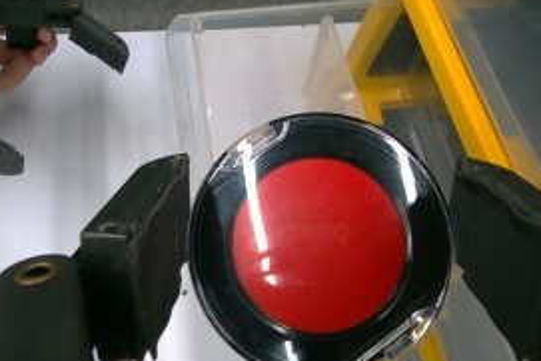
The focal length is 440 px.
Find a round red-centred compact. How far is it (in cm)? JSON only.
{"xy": [320, 246], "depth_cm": 8.3}
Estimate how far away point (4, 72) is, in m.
0.290
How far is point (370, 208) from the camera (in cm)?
8.5
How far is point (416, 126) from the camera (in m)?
0.277
